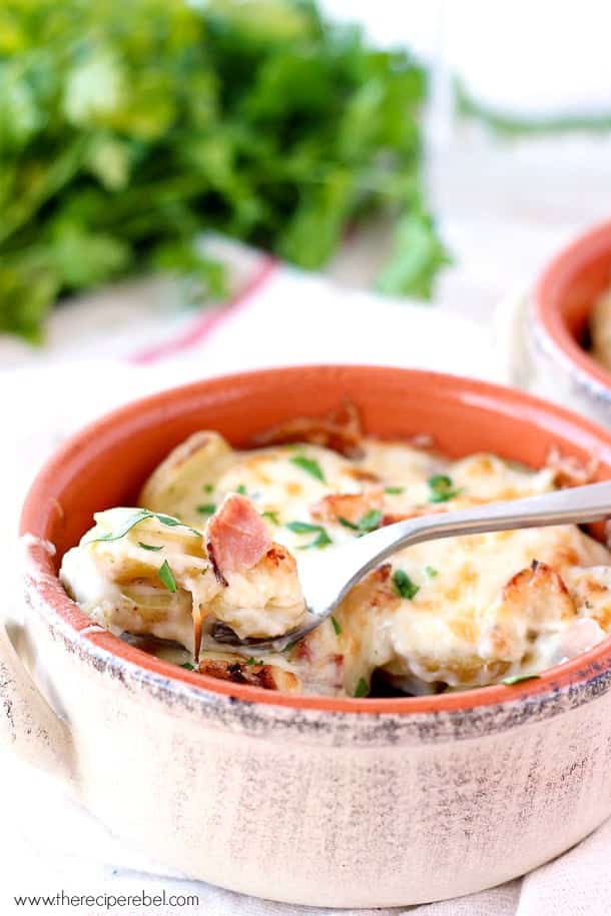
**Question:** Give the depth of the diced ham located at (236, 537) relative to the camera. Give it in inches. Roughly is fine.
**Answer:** 16

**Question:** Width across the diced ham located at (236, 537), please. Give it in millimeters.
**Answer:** 14

